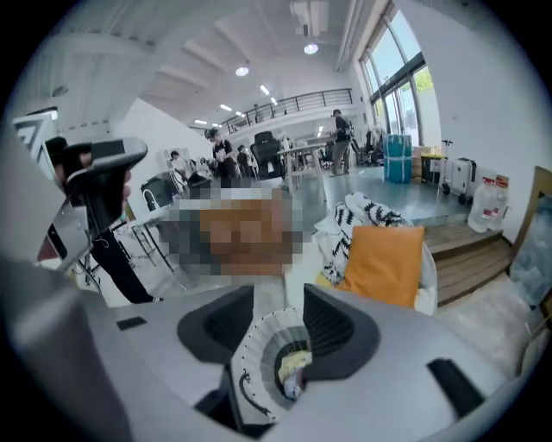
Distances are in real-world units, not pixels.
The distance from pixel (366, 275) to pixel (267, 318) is 48 cm.
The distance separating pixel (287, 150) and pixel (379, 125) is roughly 460 cm.
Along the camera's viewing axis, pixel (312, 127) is 576 cm out.
